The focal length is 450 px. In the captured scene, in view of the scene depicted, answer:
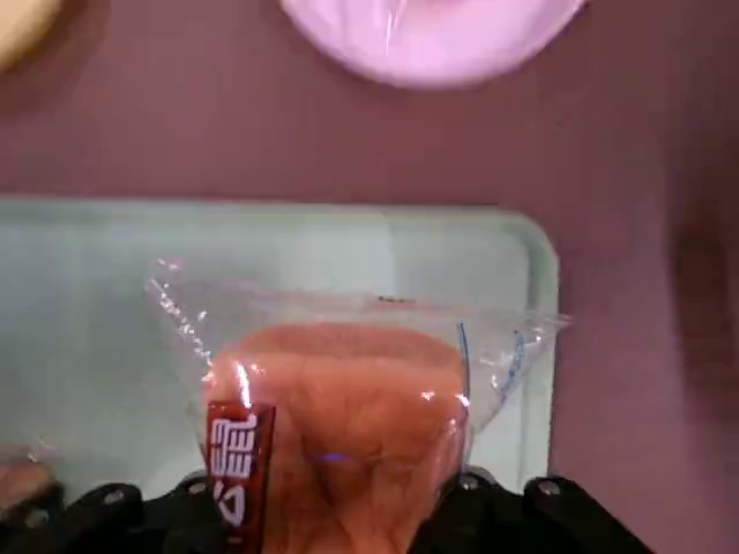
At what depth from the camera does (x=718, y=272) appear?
0.826 feet

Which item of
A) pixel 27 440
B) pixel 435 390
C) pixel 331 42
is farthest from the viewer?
pixel 27 440

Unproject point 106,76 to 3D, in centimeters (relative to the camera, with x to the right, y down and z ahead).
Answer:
(-15.4, -11.8, 25.8)

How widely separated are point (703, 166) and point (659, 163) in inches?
0.96

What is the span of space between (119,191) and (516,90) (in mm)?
236

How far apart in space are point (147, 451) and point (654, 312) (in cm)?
30.6

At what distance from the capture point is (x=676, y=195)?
25.1cm

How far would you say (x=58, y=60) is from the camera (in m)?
0.258

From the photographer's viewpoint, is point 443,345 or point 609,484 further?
point 609,484

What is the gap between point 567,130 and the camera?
0.823ft

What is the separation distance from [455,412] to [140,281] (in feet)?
0.685

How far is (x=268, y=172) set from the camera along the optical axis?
25.7 cm

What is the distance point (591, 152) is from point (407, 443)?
21.0 cm

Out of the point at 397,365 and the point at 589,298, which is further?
the point at 589,298

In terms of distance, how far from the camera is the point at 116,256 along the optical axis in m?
0.258

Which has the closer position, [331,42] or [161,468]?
[331,42]

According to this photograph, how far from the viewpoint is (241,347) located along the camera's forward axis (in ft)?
0.453

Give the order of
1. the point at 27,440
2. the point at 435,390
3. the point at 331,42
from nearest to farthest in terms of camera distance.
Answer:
the point at 435,390, the point at 331,42, the point at 27,440

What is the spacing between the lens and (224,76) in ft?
0.838

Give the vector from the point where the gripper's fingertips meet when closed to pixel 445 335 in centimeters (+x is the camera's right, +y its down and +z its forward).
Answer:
(5.0, -2.4, 9.2)

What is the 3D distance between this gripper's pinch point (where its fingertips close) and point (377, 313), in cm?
10.2

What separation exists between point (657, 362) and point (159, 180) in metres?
0.307

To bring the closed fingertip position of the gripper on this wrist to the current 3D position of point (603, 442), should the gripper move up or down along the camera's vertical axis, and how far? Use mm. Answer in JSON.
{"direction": "down", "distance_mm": 41}

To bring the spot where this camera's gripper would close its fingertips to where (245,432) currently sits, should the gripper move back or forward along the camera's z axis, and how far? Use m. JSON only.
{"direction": "back", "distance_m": 0.037}

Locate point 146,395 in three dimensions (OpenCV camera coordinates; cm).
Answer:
(-13.2, 6.8, 26.1)

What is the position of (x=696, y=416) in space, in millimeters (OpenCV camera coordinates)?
(188, 79, 256)

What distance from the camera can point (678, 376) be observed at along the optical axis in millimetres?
255
